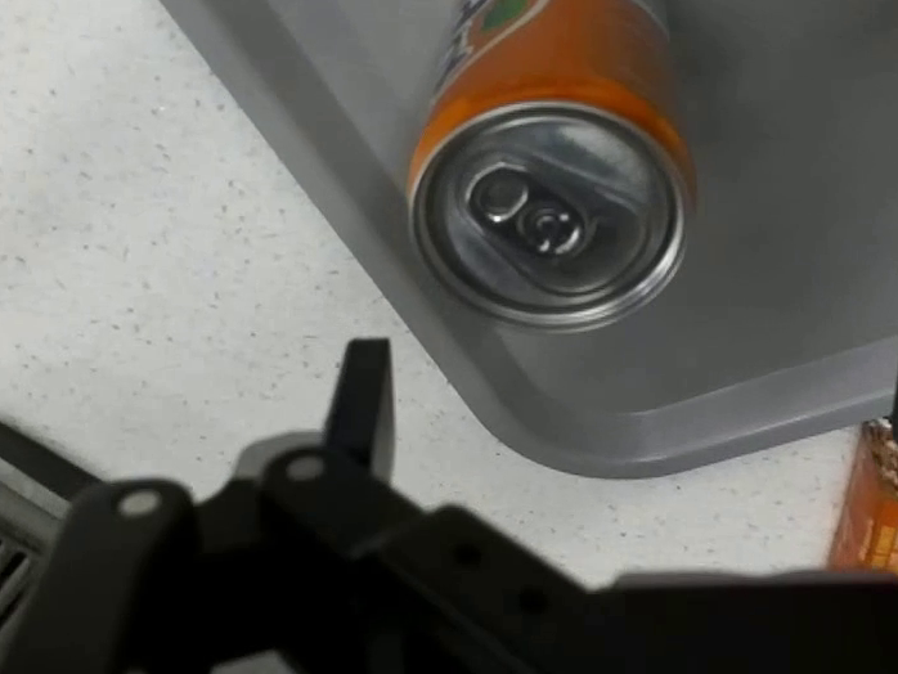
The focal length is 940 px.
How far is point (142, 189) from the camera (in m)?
0.315
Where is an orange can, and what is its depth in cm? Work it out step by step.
Position in the image: (548, 167)
Opposite edges: (426, 124), (673, 124)
Span in the image = 673 - 426 = 247 px
Real span ~ 4.6 cm
Depth = focal length * real span / span in the image = 940 * 4.6 / 247 = 17.5 cm
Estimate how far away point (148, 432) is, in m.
0.390
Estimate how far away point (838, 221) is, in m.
0.295
